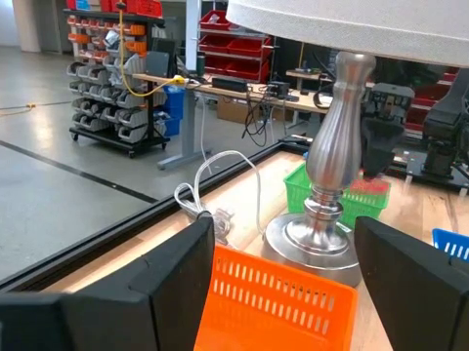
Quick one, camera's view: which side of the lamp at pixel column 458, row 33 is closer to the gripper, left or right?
left

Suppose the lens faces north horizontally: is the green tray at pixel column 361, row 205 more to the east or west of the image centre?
east

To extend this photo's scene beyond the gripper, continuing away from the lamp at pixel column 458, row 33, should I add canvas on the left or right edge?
left

